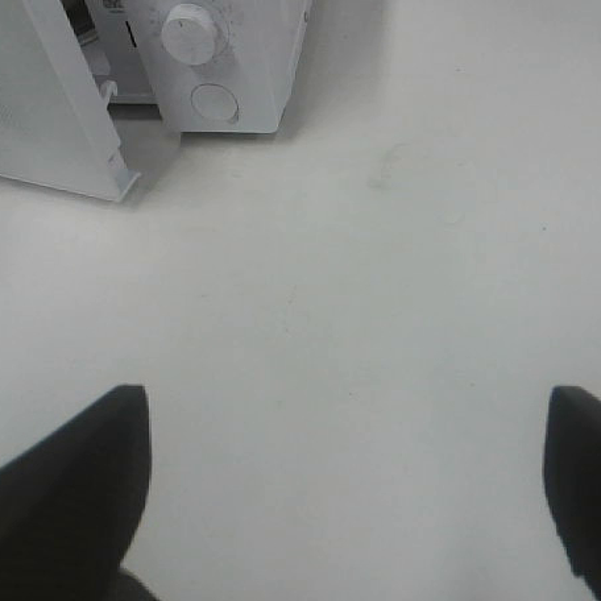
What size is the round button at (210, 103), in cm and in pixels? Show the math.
Physical size ≈ 3.5 cm
Opposite edges: (193, 103), (237, 103)
Apparent size = 237 - 193 = 44 px
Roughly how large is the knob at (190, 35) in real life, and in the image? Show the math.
Physical size ≈ 4.0 cm
Opposite edges: (179, 61), (203, 8)
Apparent size = √((203 - 179)² + (61 - 8)²) = 58 px
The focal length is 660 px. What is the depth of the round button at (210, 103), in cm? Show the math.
Depth = focal length × physical size / apparent size = 660 × 3.5 / 44 = 52.5 cm
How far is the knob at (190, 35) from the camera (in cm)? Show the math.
Depth = focal length × physical size / apparent size = 660 × 4.0 / 58 = 45.5 cm
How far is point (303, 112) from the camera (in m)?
0.57
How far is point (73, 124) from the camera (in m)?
0.43
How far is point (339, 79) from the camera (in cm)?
59.7
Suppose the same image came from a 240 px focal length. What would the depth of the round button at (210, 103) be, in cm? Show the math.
Depth = focal length × physical size / apparent size = 240 × 3.5 / 44 = 19.1 cm
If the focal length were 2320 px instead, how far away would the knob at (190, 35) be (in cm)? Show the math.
Depth = focal length × physical size / apparent size = 2320 × 4.0 / 58 = 160.0 cm
